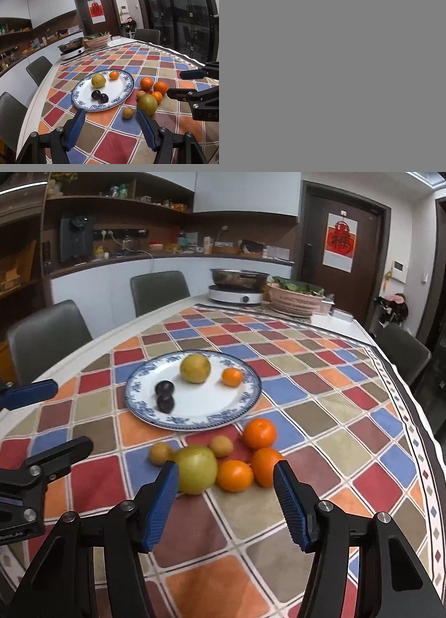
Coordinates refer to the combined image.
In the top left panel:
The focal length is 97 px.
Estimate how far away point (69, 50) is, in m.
0.79
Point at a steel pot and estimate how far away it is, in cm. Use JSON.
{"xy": [72, 48], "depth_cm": 78.0}
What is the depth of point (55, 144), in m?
0.05
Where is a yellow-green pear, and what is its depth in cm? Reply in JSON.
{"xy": [98, 80], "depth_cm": 31.6}
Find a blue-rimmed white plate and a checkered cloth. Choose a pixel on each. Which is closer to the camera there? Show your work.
Blue-rimmed white plate: at (125, 87), depth ≈ 30.2 cm
Checkered cloth: at (122, 148), depth ≈ 16.1 cm
Compare the depths: 16.1 < 30.2
Closer to the camera: checkered cloth
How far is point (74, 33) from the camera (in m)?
1.70
